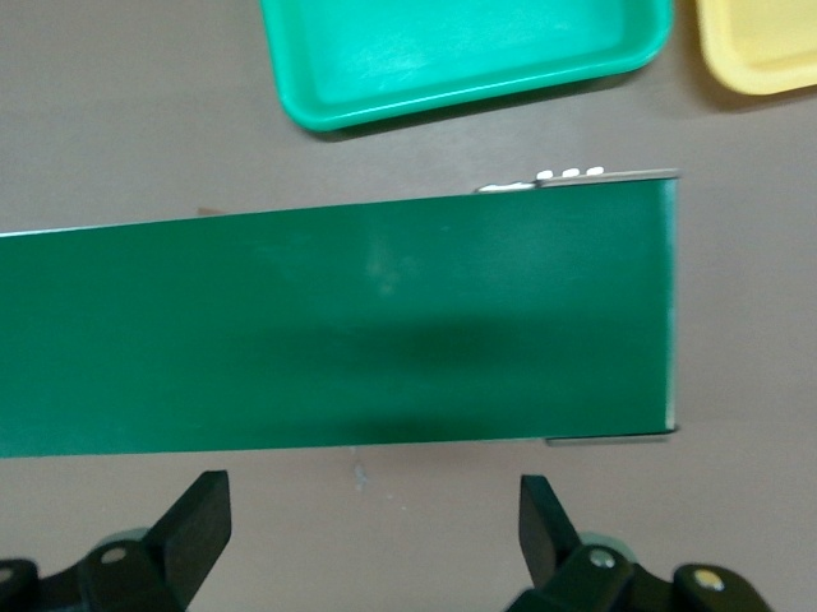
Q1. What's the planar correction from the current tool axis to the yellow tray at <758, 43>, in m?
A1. In the gripper's frame, pointing the fingers straight at the yellow tray at <758, 43> calls for a shift of 0.237 metres right and 0.212 metres up.

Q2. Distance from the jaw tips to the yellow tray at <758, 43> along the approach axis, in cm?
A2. To be level with the yellow tray at <758, 43>, the gripper must still advance 17.6 centimetres.

